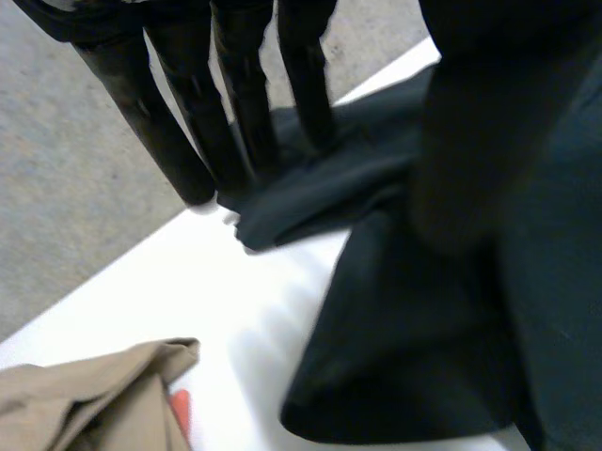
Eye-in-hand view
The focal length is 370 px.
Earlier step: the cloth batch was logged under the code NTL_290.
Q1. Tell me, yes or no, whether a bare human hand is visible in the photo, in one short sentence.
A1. No, there is no bare human hand in view.

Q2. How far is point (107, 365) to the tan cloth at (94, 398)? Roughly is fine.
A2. 0.06 metres

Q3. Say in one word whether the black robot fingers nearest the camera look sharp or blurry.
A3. Blurry

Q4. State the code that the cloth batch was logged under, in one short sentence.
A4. The cloth batch was logged under the code NTL_290.

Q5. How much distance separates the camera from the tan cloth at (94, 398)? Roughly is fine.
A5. 0.20 metres

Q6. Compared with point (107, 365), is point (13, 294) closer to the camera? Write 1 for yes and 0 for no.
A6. 0

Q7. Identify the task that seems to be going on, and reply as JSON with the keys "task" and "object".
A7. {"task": "handling or folding fabric", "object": "dark cloth"}

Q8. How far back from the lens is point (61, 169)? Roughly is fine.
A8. 0.51 metres

